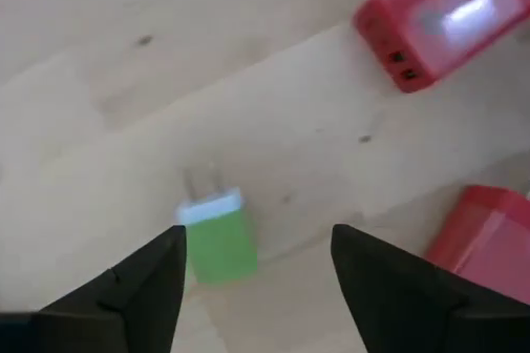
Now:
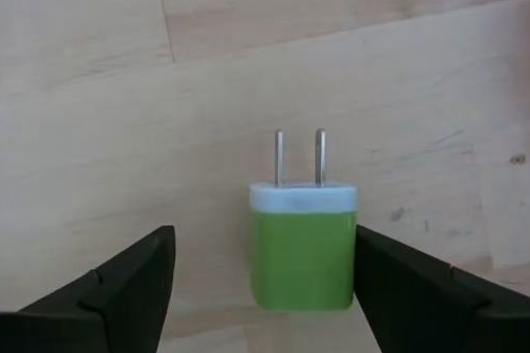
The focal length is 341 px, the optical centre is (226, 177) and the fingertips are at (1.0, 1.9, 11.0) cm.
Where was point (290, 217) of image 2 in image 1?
[203, 223]
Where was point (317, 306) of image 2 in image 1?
[237, 272]
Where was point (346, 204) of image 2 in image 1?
[233, 206]
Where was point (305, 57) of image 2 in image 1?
[196, 107]
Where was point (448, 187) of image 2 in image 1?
[319, 170]
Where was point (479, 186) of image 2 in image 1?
[341, 164]
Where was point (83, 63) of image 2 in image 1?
[52, 147]
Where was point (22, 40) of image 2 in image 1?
[9, 141]
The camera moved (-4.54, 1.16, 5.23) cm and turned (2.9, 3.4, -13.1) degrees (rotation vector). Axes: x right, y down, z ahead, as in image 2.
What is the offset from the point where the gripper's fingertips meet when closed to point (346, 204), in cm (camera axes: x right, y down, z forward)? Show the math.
Same point in image 1: (233, 206)
Lens distortion: small
Corrected for the turn = (233, 206) rotated by (-2.9, -3.4, 13.1) degrees = (204, 222)
Disparity in x = 204 − 346 = -142 px
Pixels from centre = 204 − 226 = -22 px
Depth = (focal length × move right − pixels from centre × move ahead) / disparity = (341 × (-4.54) − (-22) × 5.23) / (-142) = (-1548.14 − (-115.06)) / (-142) = -1433.08 / (-142) = 10.1 cm
Right of the camera = (x − centre x) × depth / focal length = (346 − 226) × 10.1 / 341 = 3.6 cm
Down from the camera = (y − centre y) × depth / focal length = (204 − 177) × 10.1 / 341 = 0.8 cm
From the fingertips = (right, down, depth) − fingertips = (3.6, 0.8, 10.1) − (1.0, 1.9, 11.0) = (2.6, -1.1, -0.9) cm
Would the fingertips close on that exact spot? maybe
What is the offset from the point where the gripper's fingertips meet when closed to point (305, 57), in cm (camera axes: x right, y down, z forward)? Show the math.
Same point in image 1: (196, 107)
Lens distortion: small
Corrected for the turn = (196, 107) rotated by (-2.9, -3.4, 13.1) degrees = (191, 117)
Disparity in x = 191 − 305 = -114 px
Pixels from centre = 191 − 226 = -35 px
Depth = (focal length × move right − pixels from centre × move ahead) / disparity = (341 × (-4.54) − (-35) × 5.23) / (-114) = (-1548.14 − (-183.05)) / (-114) = -1365.09 / (-114) = 12.0 cm
Right of the camera = (x − centre x) × depth / focal length = (305 − 226) × 12.0 / 341 = 2.8 cm
Down from the camera = (y − centre y) × depth / focal length = (57 − 177) × 12.0 / 341 = -4.2 cm
From the fingertips = (right, down, depth) − fingertips = (2.8, -4.2, 12.0) − (1.0, 1.9, 11.0) = (1.8, -6.1, 1.0) cm
Would the fingertips close on that exact spot? no
